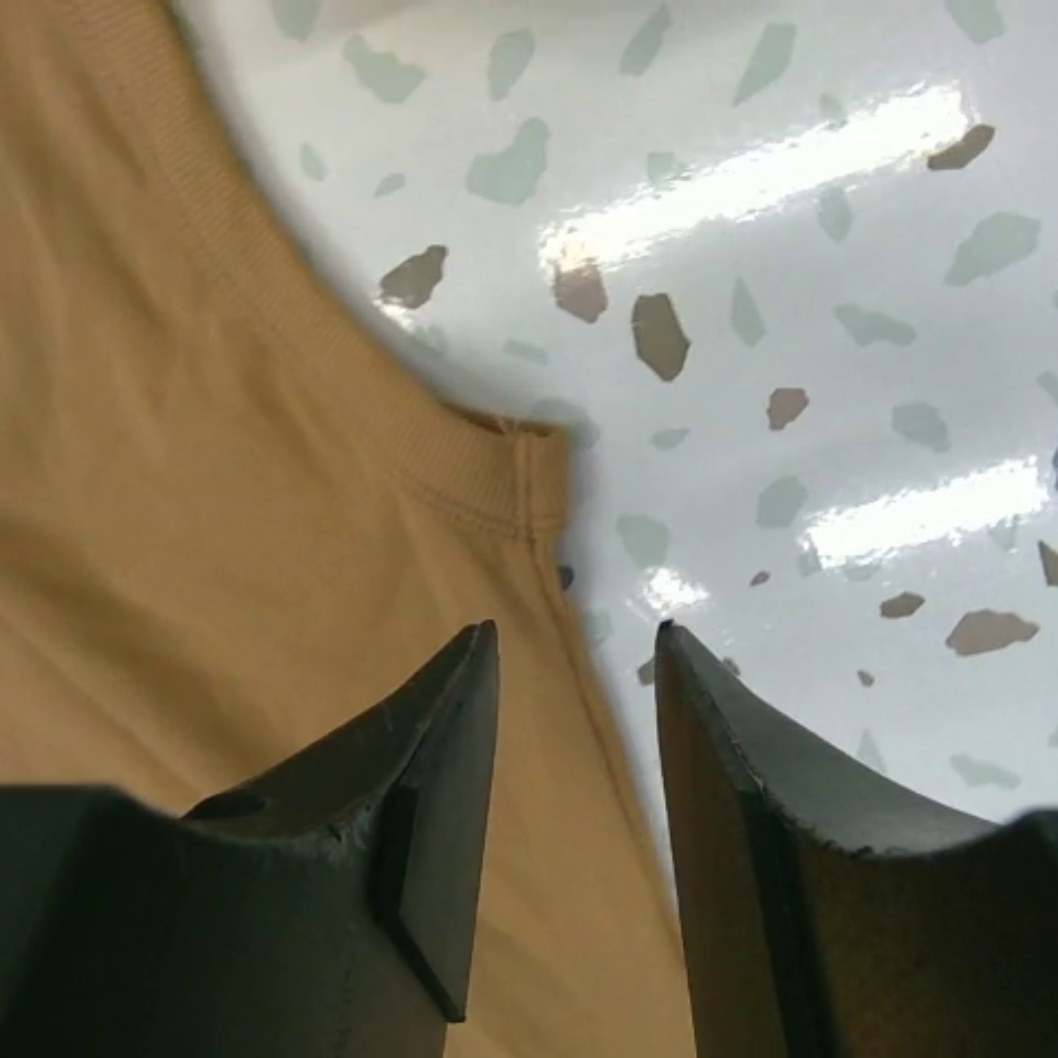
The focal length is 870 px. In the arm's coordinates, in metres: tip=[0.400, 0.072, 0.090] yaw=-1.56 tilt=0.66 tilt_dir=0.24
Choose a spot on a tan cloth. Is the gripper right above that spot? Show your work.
Tan cloth: pixel (175, 523)
Spot straight below the gripper: (628, 546)
Offset right in the image ≈ -0.122 m
Offset up in the image ≈ 0.002 m
Image right, in the arm's axes = (cos(yaw), sin(yaw)) = (cos(-1.56), sin(-1.56)) = (0.011, -1.000)
Image up, in the arm's axes = (-sin(yaw), cos(yaw)) = (1.000, 0.011)
Move = offset right × image right + offset up × image up = -0.122 × (0.011, -1.000) + 0.002 × (1.000, 0.011) = (0.001, 0.122) m
Goal = tip + move = (0.400, 0.072) + (0.001, 0.122) = (0.401, 0.194) m
Length of the move = √(0.001² + 0.122²) = 0.122 m
Lined up (within 0.02 m)? 0.122 ≥ 0.02, so no
